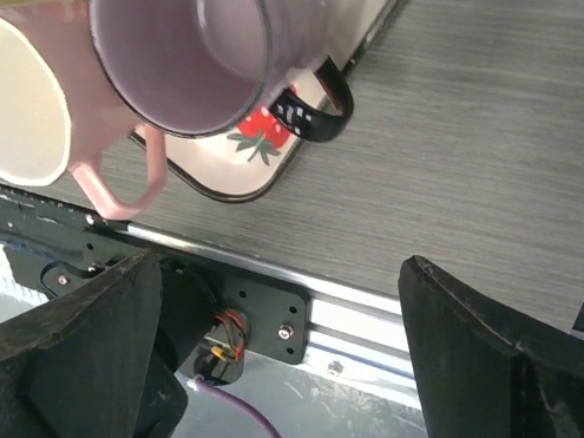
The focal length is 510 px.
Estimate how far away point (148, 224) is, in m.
0.40
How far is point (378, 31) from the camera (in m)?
0.26
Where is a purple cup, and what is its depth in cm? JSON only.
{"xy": [197, 21], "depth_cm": 28.4}
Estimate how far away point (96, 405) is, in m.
0.10
